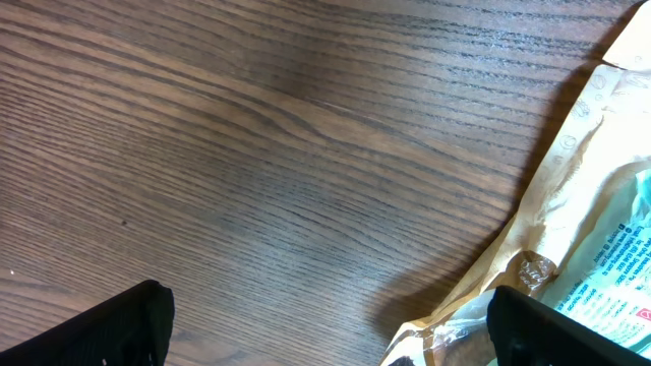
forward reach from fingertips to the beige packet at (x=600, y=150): 1.9 inches
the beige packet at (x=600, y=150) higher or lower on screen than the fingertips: higher
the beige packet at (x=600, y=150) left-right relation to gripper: right
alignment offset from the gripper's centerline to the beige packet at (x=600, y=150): right by 4.2 inches / up by 1.1 inches
